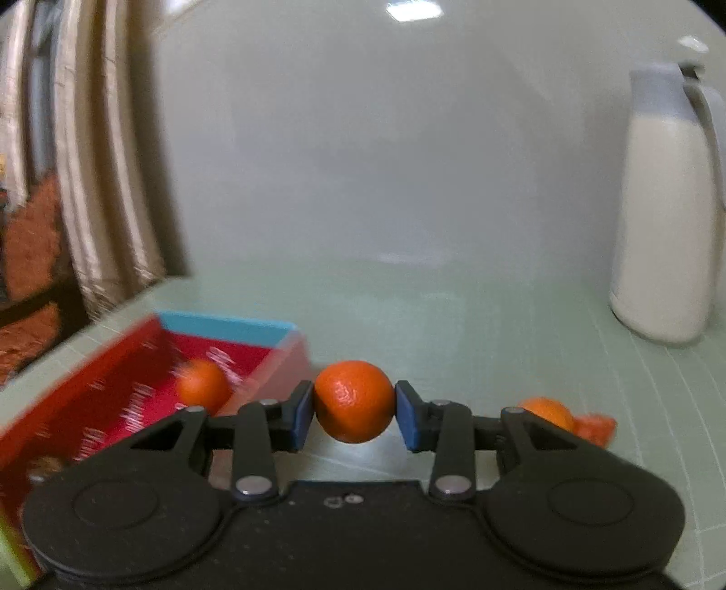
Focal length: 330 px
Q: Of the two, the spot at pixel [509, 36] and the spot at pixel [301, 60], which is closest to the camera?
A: the spot at pixel [509, 36]
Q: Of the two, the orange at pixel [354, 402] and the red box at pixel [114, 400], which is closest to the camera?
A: the orange
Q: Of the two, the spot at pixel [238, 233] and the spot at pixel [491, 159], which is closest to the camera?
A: the spot at pixel [491, 159]
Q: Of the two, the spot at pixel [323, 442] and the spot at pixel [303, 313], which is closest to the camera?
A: the spot at pixel [323, 442]
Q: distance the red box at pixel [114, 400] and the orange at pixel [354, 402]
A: ~246 mm
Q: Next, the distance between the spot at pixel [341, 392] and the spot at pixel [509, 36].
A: ~420 mm
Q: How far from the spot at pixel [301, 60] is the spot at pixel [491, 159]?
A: ~296 mm
